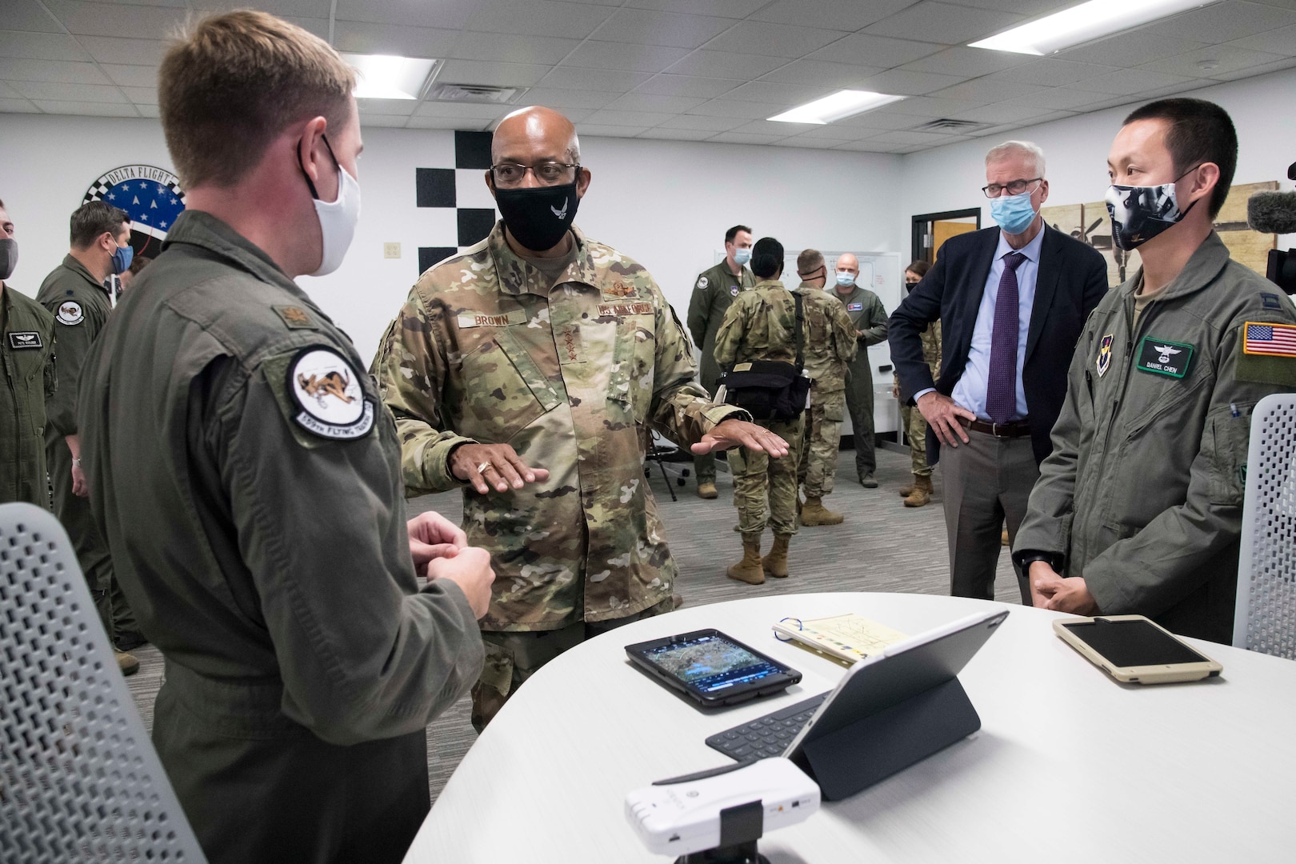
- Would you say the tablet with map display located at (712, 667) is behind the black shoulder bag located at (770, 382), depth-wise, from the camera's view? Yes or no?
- no
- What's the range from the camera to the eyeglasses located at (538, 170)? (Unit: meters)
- Close to 1.90 m.
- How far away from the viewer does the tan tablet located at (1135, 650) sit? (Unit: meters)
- The tan tablet located at (1135, 650) sits about 1.46 m away.
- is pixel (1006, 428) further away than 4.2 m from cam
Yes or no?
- no
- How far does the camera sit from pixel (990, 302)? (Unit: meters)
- I'd say 2.58 m.
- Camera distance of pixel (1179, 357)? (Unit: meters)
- 1.79 m from the camera.
